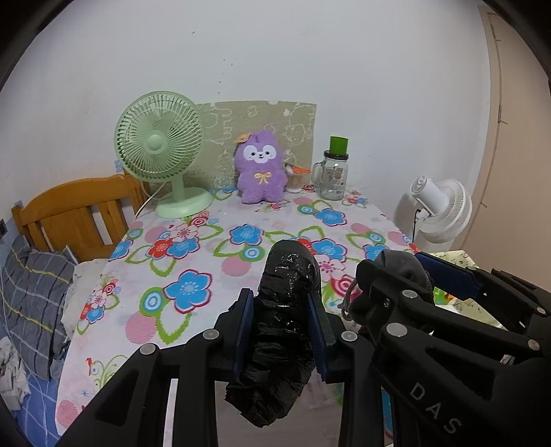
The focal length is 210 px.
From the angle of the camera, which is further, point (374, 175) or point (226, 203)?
point (374, 175)

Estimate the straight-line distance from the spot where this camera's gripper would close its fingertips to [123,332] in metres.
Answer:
0.276

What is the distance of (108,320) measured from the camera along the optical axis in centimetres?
24.5

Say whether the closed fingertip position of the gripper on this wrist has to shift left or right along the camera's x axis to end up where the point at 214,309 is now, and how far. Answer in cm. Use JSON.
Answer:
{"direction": "left", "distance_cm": 9.4}

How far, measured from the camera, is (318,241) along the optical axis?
1.444 feet

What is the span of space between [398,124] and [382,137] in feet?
0.322

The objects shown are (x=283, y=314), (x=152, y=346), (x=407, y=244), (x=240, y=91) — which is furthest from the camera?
(x=240, y=91)

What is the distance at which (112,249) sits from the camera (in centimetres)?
67.3

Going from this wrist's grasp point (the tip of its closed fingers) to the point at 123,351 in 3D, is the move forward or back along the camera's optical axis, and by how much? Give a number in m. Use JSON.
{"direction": "forward", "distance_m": 0.079}

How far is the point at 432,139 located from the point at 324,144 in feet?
1.771

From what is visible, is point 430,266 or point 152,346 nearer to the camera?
point 152,346

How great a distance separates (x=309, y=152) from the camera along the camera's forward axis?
0.665m

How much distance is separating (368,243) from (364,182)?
0.417 m

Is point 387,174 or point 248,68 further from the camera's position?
point 387,174

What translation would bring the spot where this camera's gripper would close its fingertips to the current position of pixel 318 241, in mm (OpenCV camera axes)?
(85, -32, 310)

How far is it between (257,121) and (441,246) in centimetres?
129.4

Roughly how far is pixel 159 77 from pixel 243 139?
354mm

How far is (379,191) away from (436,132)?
41.8 centimetres

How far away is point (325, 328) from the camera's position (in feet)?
0.272

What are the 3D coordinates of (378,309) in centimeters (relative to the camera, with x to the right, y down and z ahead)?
(5.3, 3.6, 9.7)

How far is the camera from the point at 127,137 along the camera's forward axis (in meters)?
0.334

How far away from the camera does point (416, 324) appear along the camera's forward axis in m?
0.063

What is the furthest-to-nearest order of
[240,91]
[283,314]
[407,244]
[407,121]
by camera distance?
[407,121]
[240,91]
[407,244]
[283,314]

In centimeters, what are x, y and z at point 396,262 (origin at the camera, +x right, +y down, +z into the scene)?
(6.6, 1.2, 10.5)

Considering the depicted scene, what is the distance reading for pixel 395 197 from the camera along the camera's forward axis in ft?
2.694

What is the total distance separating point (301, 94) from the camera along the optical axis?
0.543 meters

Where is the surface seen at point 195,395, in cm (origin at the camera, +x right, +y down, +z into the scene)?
(-2.3, 4.4, 4.5)
